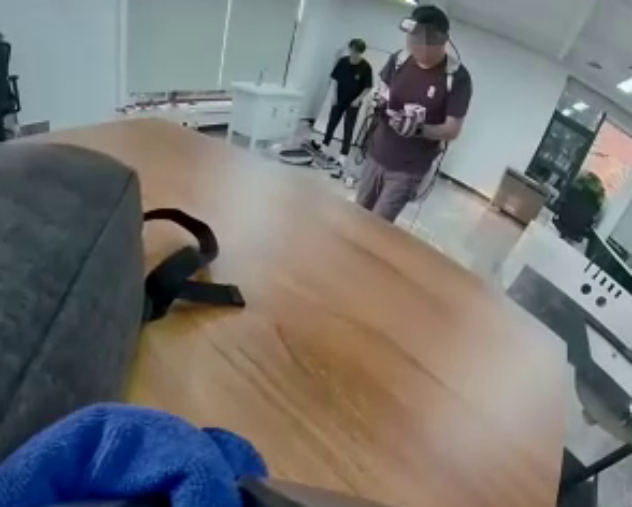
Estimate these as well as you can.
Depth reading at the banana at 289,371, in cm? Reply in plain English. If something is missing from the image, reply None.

None

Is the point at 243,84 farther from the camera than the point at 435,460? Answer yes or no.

yes

